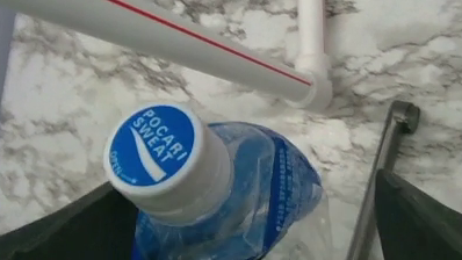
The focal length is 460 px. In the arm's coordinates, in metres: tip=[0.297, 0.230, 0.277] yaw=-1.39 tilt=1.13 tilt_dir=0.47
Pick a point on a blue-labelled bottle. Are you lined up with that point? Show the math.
Blue-labelled bottle: at (225, 193)
Spot straight below the gripper: (256, 183)
Gap right in the picture: about -0.001 m
Gap up in the picture: about -0.003 m
Picture right, in the arm's axes = (cos(yaw), sin(yaw)) = (cos(-1.39), sin(-1.39)) = (0.180, -0.984)
Picture up, in the arm's axes = (-sin(yaw), cos(yaw)) = (0.984, 0.180)
Move = gap right * picture right + gap up * picture up = -0.001 * (0.180, -0.984) + (-0.003) * (0.984, 0.180) = (-0.003, 0.000) m
Target = tip + move = (0.297, 0.230) + (-0.003, 0.000) = (0.294, 0.230) m
Length of the move = sqrt((-0.003)^2 + 0.000^2) = 0.003 m
Lined up (within 0.02 m)? 0.003 < 0.02, so yes
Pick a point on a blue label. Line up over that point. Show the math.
Blue label: at (152, 144)
Spot straight below the gripper: (256, 183)
Gap right in the picture: about -0.007 m
Gap up in the picture: about 0.009 m
Picture right, in the arm's axes = (cos(yaw), sin(yaw)) = (cos(-1.39), sin(-1.39)) = (0.180, -0.984)
Picture up, in the arm's axes = (-sin(yaw), cos(yaw)) = (0.984, 0.180)
Move = gap right * picture right + gap up * picture up = -0.007 * (0.180, -0.984) + 0.009 * (0.984, 0.180) = (0.008, 0.009) m
Target = tip + move = (0.297, 0.230) + (0.008, 0.009) = (0.305, 0.239) m
Length of the move = sqrt(0.008^2 + 0.009^2) = 0.012 m
Already lined up (within 0.02 m)? 0.012 < 0.02, so yes
